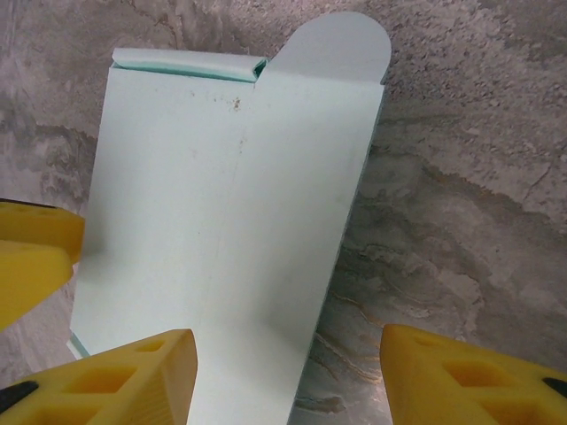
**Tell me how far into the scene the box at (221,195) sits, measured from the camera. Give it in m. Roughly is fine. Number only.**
0.11

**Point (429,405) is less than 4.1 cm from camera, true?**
No.

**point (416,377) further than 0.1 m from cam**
No.

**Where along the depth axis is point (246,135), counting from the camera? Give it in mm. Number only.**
105

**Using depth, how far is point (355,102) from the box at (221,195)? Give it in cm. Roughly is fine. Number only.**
5

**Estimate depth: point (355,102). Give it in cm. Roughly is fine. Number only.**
9

